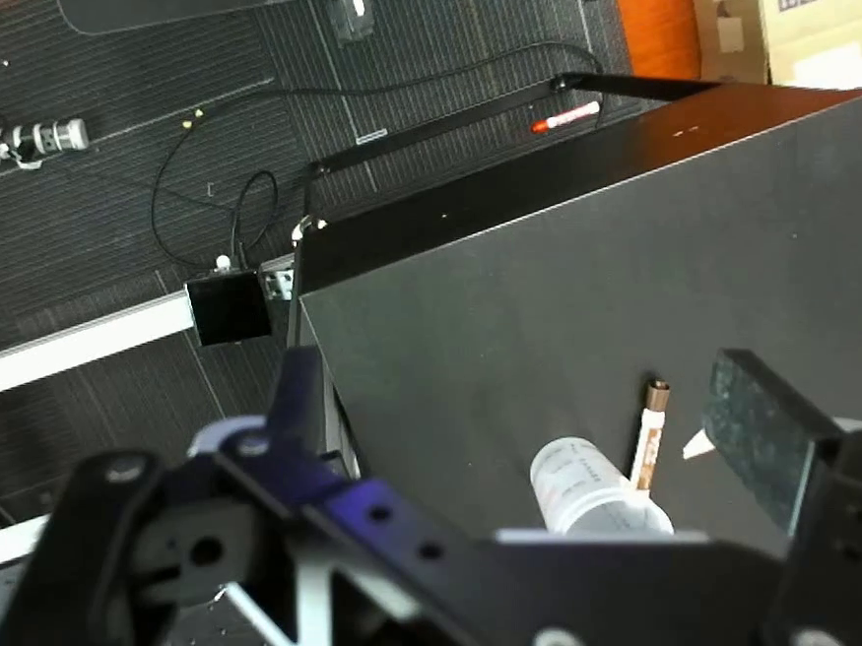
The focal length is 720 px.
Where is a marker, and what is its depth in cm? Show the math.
Pixel: (590, 107)
Edges: (531, 130), (600, 106)
Size in the image = sqrt((600 - 531)^2 + (130 - 106)^2) = 73 px
Physical size ≈ 12.6 cm
Depth = focal length * physical size / size in the image = 720 * 12.6 / 73 = 124.3 cm
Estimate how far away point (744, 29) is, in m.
1.123
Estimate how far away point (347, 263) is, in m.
0.622
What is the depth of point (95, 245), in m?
1.284
